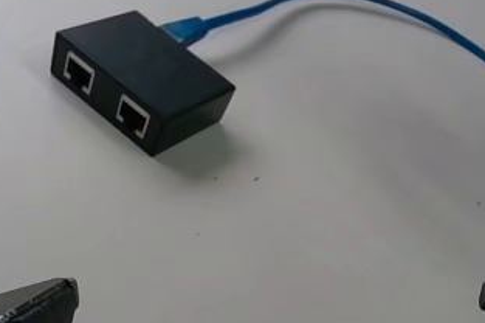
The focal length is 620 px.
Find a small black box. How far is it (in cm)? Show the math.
Position in the image: (137, 76)
Endpoints: (75, 26), (202, 128)
Size in pixels = √((202 - 75)² + (128 - 26)²) = 163 px
Real size ≈ 6.0 cm
Distance from the camera = focal length × real size / size in pixels = 620 × 6.0 / 163 = 22.8 cm
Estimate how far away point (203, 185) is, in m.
0.223
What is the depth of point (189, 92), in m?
0.227
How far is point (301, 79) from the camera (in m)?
0.292
